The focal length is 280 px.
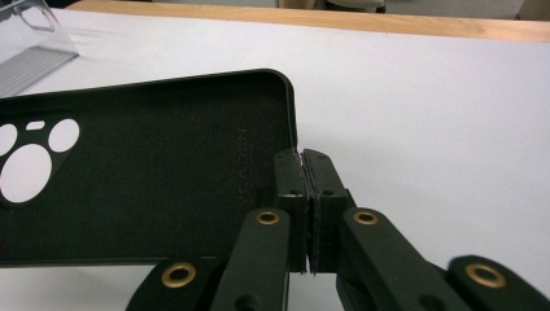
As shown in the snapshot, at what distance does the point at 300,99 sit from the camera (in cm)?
24.9

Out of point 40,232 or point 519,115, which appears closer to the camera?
point 40,232

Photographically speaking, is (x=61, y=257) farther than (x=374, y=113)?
No

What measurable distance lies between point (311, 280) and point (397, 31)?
31.2 centimetres

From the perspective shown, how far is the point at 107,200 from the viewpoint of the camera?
10.5cm

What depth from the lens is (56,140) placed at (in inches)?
5.18

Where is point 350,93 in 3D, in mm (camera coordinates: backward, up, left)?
(-246, 54, -67)

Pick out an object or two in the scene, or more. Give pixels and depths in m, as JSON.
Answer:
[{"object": "case", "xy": [129, 175], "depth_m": 0.107}]

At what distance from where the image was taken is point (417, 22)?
1.154 feet

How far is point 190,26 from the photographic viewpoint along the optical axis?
37.9 centimetres

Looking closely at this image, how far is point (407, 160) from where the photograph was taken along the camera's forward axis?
19.2cm

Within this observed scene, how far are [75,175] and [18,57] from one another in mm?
327

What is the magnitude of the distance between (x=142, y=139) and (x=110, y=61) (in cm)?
28.8

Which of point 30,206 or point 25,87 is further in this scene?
point 25,87

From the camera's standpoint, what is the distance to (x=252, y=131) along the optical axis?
0.100 meters

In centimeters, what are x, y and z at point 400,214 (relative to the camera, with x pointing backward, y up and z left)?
(-16.6, -3.5, -7.4)

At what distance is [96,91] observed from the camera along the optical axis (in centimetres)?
11.7

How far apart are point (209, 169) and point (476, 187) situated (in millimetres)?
164
